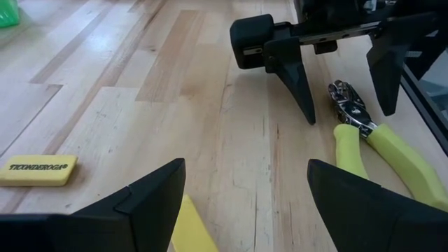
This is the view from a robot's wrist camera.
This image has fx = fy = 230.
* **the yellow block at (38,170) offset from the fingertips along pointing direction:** 4.6 cm.
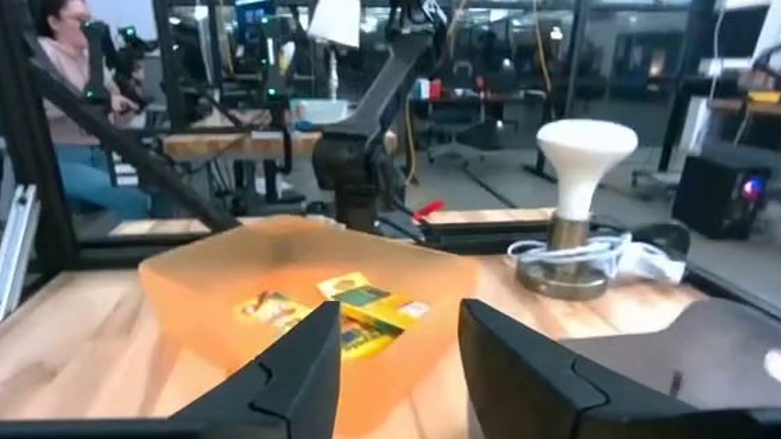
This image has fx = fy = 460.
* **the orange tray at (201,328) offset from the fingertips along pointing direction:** 22.1 cm.
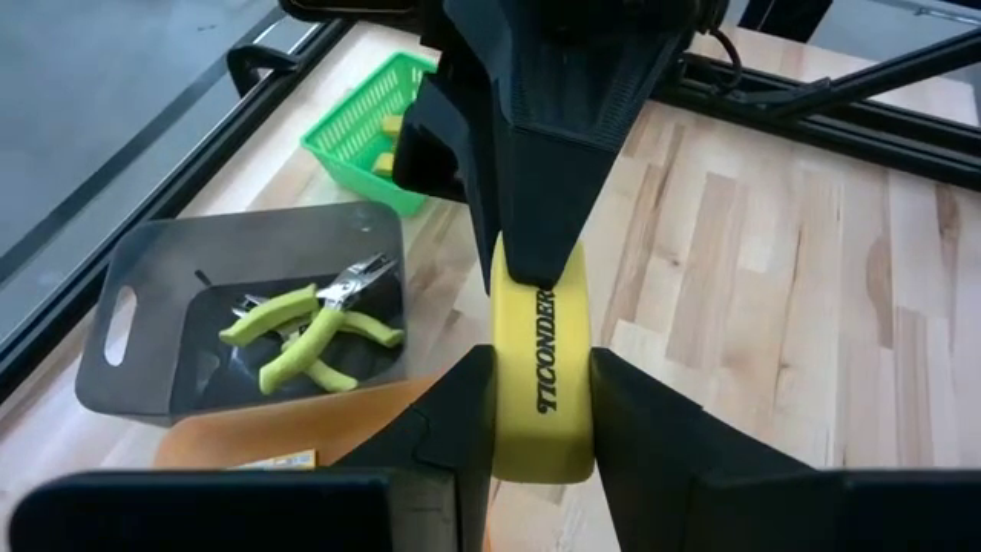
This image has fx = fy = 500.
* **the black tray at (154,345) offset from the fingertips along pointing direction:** 22.1 cm.
